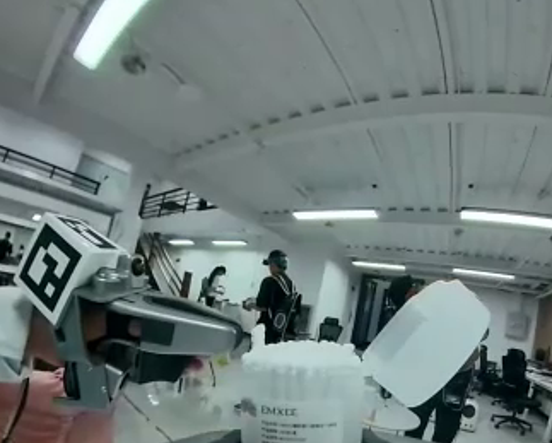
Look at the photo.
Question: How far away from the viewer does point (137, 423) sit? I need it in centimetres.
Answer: 165.0 cm, roughly.

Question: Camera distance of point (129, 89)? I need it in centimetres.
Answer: That's 259.2 cm.

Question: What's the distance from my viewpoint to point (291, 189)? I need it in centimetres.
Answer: 413.5 cm, roughly.

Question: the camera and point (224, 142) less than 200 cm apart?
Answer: Nope

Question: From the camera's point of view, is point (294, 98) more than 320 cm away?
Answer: Nope

